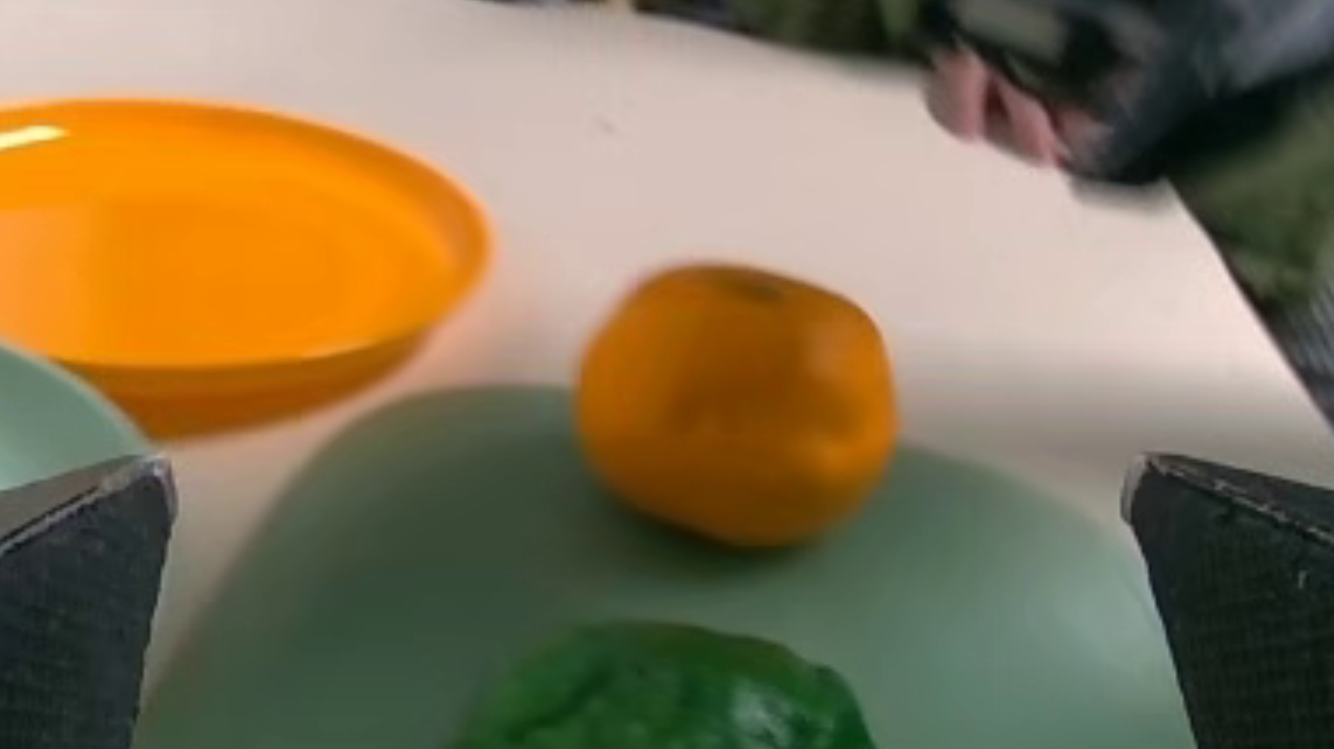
Across, is the orange near (x=740, y=400) bigger than 200 millimeters?
A) Yes
B) No
B) No

